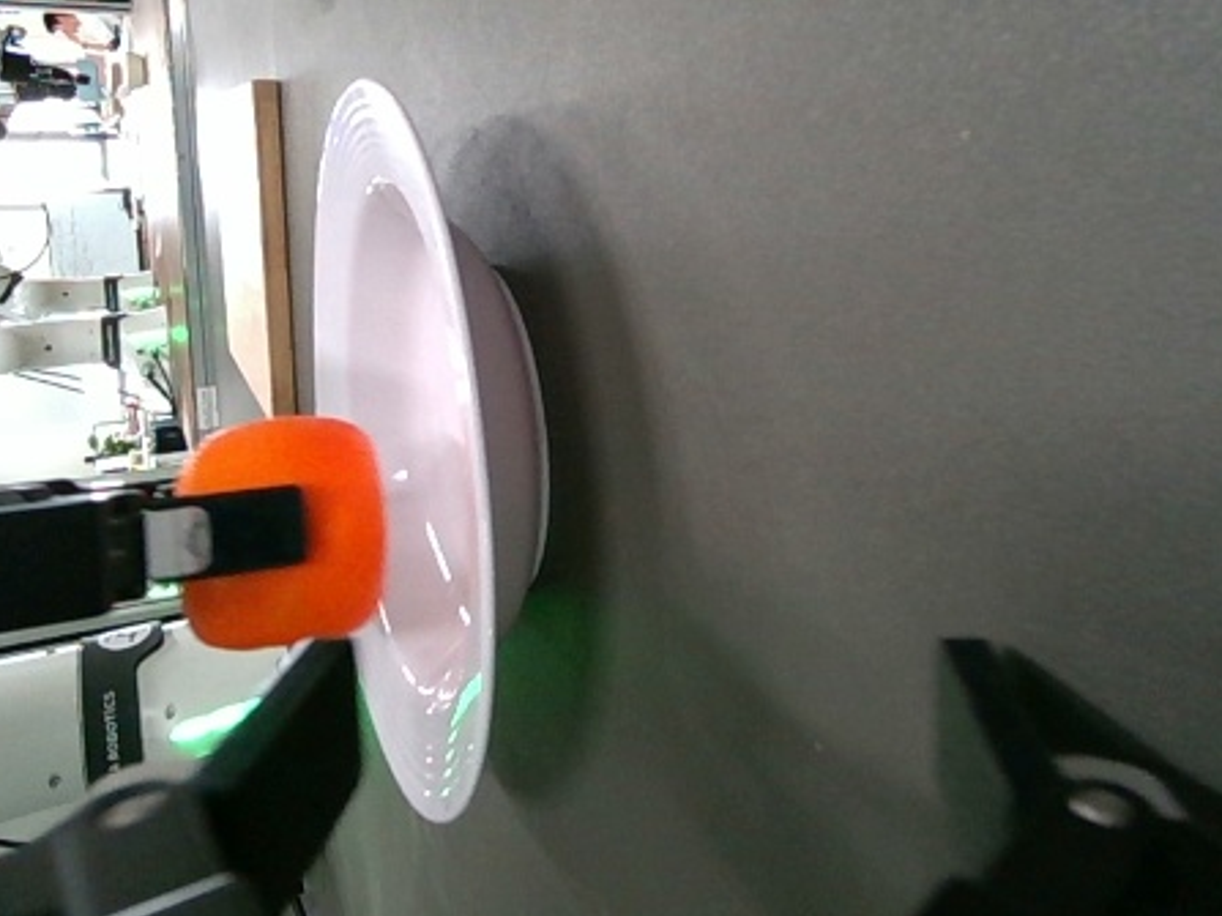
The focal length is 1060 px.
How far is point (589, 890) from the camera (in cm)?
28.9
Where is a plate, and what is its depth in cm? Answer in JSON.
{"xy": [422, 343], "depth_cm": 36.9}
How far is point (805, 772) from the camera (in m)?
0.190
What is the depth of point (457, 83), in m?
0.345
